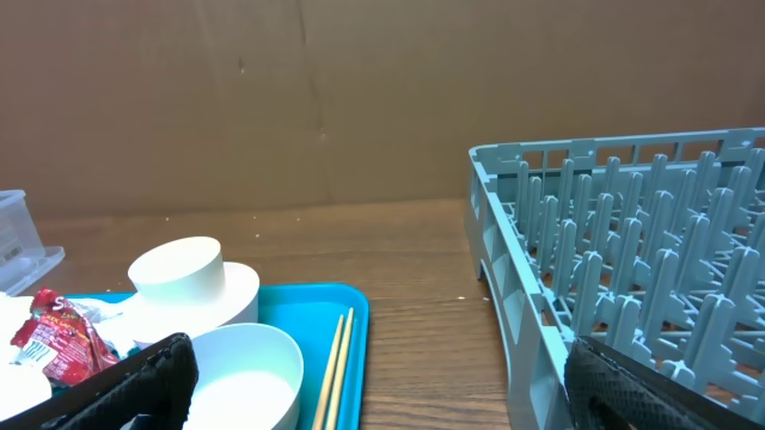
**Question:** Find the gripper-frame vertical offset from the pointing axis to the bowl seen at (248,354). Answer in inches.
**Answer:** down by 6.4

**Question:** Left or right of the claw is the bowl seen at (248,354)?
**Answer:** left

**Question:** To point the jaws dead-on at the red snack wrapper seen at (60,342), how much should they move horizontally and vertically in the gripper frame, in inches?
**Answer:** left by 10.8, down by 6.6

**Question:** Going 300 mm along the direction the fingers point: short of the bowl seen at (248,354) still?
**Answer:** nope

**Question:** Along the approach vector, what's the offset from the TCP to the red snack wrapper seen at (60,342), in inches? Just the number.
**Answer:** 7.1

